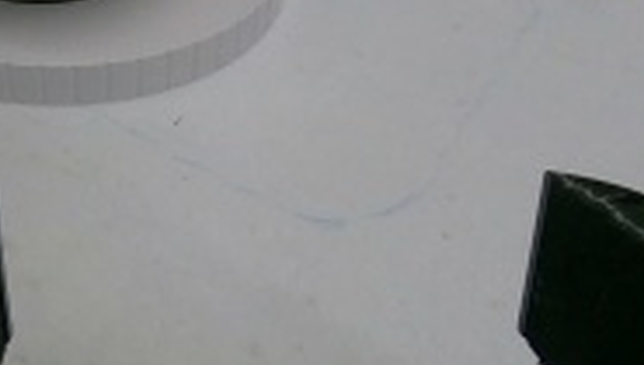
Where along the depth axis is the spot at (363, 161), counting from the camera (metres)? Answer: 0.239 metres
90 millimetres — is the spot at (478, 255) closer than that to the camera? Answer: no
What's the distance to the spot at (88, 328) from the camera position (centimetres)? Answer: 17.9 centimetres
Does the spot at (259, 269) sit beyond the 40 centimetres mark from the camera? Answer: no
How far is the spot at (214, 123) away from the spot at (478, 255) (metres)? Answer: 0.089 metres
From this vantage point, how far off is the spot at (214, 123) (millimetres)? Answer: 239 millimetres
